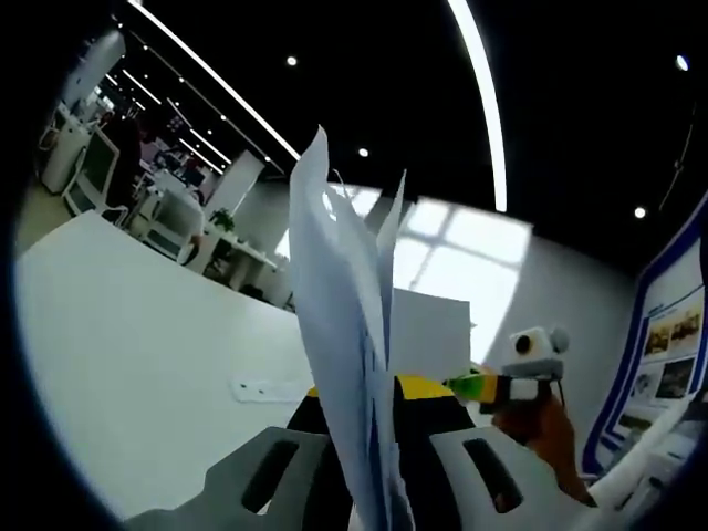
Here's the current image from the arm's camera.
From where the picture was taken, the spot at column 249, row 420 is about 23.5 cm away.
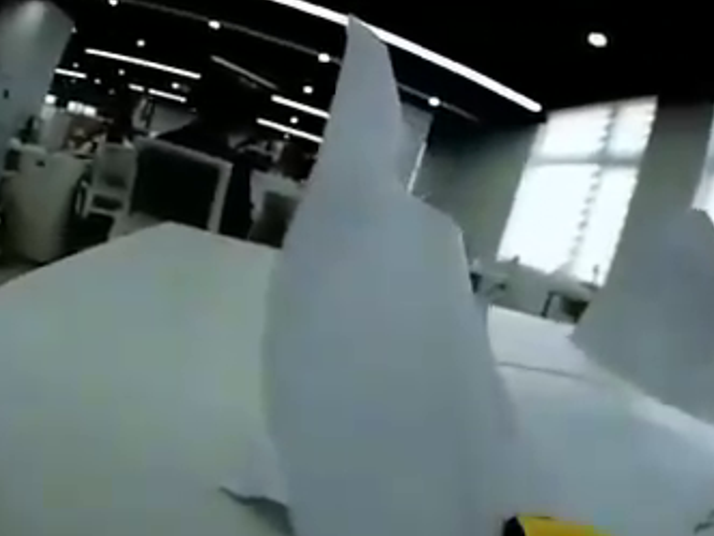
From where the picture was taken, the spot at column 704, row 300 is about 36.4 cm away.
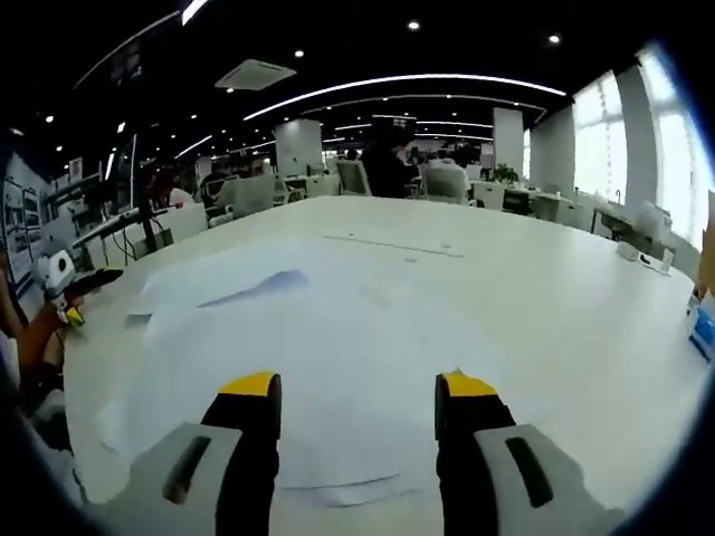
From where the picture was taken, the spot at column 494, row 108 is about 372.9 cm away.
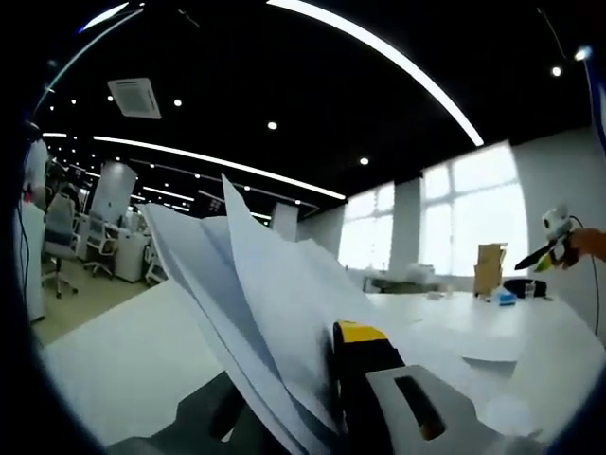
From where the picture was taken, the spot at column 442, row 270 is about 242.2 cm away.
